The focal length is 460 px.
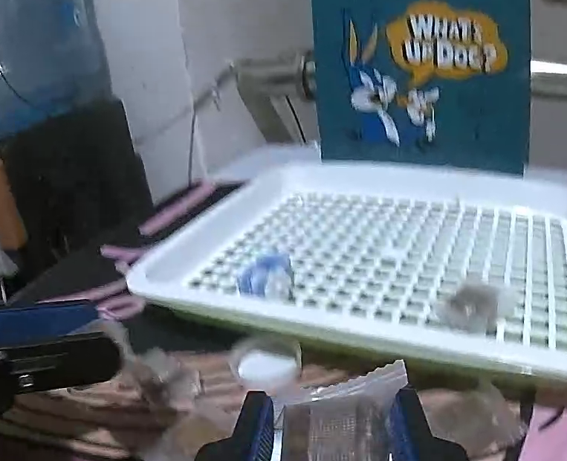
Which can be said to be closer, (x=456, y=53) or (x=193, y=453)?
(x=193, y=453)

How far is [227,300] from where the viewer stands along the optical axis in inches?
10.29

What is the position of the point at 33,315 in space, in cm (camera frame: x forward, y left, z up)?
(17.1, 10.7, -3.3)

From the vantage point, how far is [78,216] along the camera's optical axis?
559 mm

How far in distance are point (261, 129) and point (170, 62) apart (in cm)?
22.3

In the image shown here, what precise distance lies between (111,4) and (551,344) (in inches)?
27.69

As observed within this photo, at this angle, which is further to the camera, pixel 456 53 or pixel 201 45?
pixel 201 45

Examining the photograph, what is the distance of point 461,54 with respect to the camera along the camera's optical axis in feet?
1.55

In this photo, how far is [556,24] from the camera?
4.176 ft

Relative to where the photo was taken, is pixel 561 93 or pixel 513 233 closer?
pixel 513 233

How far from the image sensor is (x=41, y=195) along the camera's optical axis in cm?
50.0

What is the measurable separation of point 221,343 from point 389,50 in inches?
15.92

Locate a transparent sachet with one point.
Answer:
(336, 449)

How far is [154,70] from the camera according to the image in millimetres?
626

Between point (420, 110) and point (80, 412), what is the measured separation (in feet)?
1.55

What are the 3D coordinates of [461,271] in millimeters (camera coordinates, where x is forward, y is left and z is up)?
(302, -124, -27)

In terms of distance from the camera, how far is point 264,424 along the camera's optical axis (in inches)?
3.96

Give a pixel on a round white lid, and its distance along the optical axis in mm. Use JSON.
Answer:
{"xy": [265, 364], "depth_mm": 255}

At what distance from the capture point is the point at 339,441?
11.2 cm
